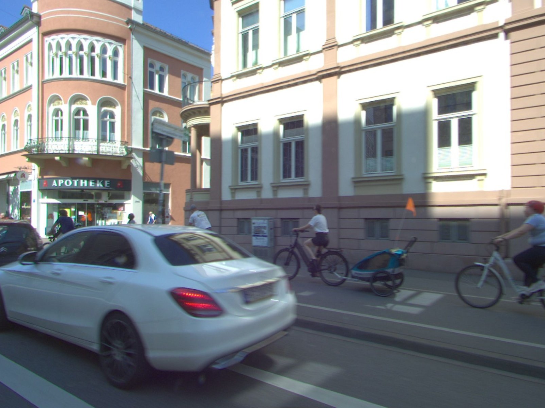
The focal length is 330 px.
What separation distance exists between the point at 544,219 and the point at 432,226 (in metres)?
3.97

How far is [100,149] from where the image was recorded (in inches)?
872

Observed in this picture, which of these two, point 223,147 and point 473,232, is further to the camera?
point 223,147

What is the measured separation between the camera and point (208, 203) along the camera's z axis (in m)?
14.1

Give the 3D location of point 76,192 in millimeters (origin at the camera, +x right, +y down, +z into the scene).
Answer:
(-14491, -776, 25520)

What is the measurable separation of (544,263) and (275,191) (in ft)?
26.6

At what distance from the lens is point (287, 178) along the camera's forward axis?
38.9ft

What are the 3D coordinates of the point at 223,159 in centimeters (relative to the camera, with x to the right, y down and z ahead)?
(-191, -168, 1325)

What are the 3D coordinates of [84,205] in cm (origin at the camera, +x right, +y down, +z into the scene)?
(-1426, 13, 2620)

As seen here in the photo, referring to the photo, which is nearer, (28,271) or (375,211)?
(28,271)

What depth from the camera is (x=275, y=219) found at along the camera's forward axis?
458 inches

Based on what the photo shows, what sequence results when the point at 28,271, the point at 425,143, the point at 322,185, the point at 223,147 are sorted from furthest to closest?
the point at 223,147
the point at 322,185
the point at 425,143
the point at 28,271

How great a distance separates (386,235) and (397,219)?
56 centimetres

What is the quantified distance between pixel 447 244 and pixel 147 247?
779cm

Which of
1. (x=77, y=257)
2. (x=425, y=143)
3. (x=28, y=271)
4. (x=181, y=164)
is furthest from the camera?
(x=181, y=164)

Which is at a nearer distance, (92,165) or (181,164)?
(92,165)

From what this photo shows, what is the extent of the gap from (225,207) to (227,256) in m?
8.89

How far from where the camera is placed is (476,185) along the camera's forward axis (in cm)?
822

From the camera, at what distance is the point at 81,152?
22.2 m

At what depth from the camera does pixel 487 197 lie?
8.04 m

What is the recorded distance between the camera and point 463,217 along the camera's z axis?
8337mm

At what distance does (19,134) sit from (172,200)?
12.0 meters

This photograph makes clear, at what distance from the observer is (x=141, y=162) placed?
23.3 meters
